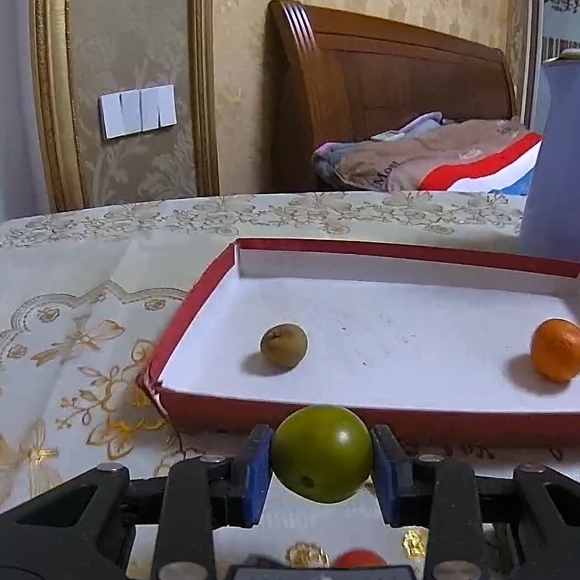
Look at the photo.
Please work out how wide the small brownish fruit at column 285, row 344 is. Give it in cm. 2.9
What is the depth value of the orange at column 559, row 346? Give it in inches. 11.0
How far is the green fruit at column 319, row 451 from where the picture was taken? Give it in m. 0.136
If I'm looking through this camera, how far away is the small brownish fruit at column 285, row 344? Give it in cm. 29.4
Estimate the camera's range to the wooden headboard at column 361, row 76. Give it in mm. 1282
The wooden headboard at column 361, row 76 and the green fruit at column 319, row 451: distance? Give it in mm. 1399
